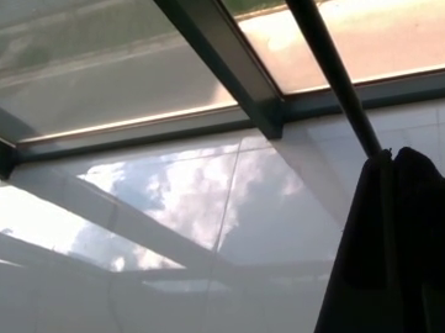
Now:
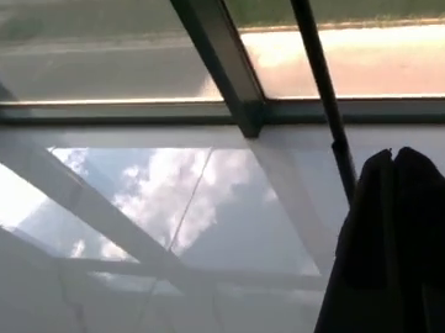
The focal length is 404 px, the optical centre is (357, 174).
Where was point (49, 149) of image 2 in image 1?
[82, 177]
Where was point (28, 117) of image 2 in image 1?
[56, 150]
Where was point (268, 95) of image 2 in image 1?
[284, 90]
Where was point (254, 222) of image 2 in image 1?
[292, 228]
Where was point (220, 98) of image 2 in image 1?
[233, 101]
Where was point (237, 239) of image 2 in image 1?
[277, 249]
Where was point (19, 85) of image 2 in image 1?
[39, 119]
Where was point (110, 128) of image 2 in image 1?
[133, 149]
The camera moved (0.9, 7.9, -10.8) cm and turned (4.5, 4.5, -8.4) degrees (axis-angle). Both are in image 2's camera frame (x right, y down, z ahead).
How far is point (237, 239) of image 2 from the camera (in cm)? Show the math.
In image 1: (277, 249)
Lens distortion: small
Without the rotation = (277, 249) rotated by (-4.5, -4.5, 8.4) degrees = (229, 269)
Shift in y = 269 - 239 = 30 px
Pixels from centre = 269 - 174 = 95 px
Depth = (focal length · move down - pixels from centre · move ahead) / shift = (404 · 7.9 - 95 · (-10.8)) / 30 = (3191.6 - (-1026)) / 30 = 4217.6 / 30 = 140.6 cm
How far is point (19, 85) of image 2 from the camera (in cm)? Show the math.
In image 1: (39, 119)
Lens distortion: small
Without the rotation = (39, 119) rotated by (-4.5, -4.5, 8.4) degrees = (-1, 98)
Shift in x = -1 - 19 = -20 px
Pixels from centre = -1 - 357 = -358 px
Depth = (focal length · move right - pixels from centre · move ahead) / shift = (404 · 0.9 - (-358) · (-10.8)) / (-20) = (363.6 - 3866.4) / (-20) = -3502.8 / (-20) = 175.1 cm
